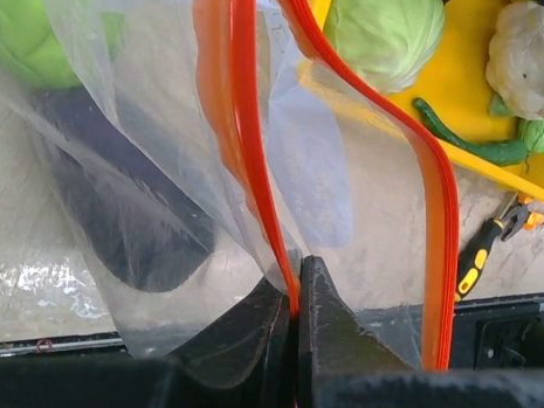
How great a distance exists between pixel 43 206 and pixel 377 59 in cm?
22.8

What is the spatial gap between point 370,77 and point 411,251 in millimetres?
209

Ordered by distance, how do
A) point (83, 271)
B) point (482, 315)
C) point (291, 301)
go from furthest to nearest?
point (482, 315) > point (83, 271) > point (291, 301)

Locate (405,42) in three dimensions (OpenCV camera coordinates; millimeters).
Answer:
(89, -108, 324)

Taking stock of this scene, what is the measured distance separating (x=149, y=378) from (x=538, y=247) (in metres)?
0.668

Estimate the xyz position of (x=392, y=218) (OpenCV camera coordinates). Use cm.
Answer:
(11.3, 1.3, 46.4)

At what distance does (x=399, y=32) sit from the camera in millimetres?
320

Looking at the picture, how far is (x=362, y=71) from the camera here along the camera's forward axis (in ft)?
1.106

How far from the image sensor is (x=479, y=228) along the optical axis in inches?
20.95

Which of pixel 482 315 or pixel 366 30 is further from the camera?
pixel 482 315

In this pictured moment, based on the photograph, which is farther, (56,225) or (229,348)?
(56,225)

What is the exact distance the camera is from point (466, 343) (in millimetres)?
549

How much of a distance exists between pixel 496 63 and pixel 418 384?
19.12 inches

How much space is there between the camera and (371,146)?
434mm

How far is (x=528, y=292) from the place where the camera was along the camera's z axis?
609 millimetres

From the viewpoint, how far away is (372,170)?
440 mm

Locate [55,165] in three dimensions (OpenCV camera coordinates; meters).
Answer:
(-0.125, -0.023, 0.308)

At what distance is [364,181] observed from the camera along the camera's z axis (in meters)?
0.438

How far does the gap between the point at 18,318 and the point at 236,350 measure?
0.935ft

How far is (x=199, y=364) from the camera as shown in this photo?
7.4cm

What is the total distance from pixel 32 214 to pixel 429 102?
0.337 m

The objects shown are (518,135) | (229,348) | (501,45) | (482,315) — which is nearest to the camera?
(229,348)

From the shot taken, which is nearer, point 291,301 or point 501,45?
point 291,301
